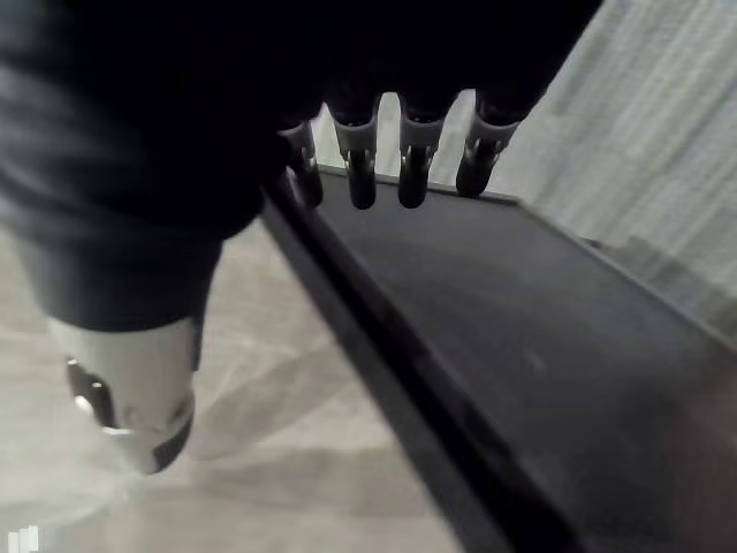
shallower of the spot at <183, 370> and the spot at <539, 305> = The spot at <183, 370>
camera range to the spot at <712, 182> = 18.4 in
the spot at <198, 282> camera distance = 2.7 in
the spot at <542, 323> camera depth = 8.2 in
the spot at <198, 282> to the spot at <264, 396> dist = 3.6 in
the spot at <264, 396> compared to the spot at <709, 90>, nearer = The spot at <264, 396>
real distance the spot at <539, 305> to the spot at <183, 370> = 8.4 in
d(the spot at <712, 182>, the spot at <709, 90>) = 5.0 in
